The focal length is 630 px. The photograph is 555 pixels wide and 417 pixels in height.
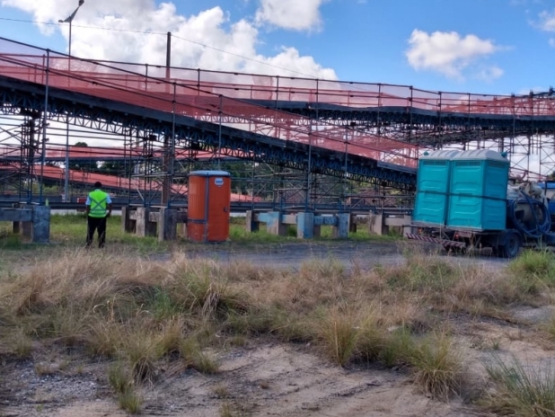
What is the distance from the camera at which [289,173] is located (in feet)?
76.0

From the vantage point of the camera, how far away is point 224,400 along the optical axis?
17.2ft

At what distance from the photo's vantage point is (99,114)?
17971 mm

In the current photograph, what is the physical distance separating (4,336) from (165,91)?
1589cm

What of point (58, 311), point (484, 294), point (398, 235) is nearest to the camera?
point (58, 311)

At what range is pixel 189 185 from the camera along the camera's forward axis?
56.4 feet

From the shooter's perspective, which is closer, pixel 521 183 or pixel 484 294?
pixel 484 294

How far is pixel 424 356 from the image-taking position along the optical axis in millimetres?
5954

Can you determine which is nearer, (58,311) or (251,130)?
(58,311)

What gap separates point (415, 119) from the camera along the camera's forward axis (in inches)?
1176

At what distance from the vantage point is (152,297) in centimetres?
752

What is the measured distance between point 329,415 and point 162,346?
1781 mm

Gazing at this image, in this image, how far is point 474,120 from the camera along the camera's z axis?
31.3 metres

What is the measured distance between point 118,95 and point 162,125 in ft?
5.32

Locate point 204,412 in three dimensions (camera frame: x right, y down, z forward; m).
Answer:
(-0.58, 1.60, 4.97)

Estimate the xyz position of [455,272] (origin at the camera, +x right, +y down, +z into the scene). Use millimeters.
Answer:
(2856, 1028, 10231)

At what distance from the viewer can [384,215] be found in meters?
23.9

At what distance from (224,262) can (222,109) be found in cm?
1060

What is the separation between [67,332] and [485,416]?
3980mm

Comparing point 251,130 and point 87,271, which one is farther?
point 251,130

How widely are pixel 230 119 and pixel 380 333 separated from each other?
15.0 m

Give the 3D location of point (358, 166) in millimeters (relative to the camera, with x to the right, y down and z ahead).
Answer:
(3022, -1558, 23562)

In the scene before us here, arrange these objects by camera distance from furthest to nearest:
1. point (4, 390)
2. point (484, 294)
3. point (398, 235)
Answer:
1. point (398, 235)
2. point (484, 294)
3. point (4, 390)
